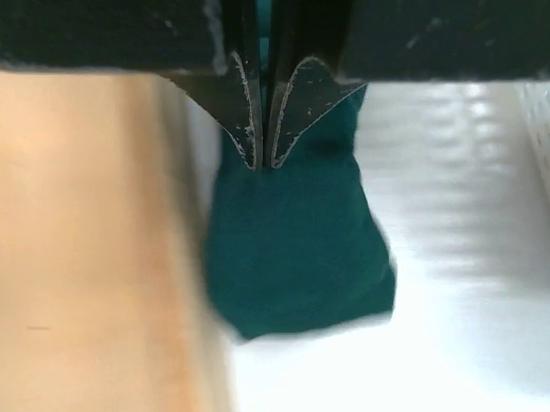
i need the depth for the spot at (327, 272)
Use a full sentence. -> The range from the camera to the spot at (327, 272) is 19.0 cm.
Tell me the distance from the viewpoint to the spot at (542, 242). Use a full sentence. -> From the viewpoint of this photo, the spot at (542, 242) is 18.4 cm away.
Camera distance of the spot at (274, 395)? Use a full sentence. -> The image puts the spot at (274, 395) at a depth of 18.5 cm.
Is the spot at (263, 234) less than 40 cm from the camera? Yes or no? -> yes
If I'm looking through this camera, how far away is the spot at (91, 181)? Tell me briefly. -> The spot at (91, 181) is at a depth of 20.4 cm.
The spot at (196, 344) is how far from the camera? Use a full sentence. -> From the viewpoint of this photo, the spot at (196, 344) is 18.8 cm away.
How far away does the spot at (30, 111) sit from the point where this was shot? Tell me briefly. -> The depth of the spot at (30, 111) is 21.2 cm.
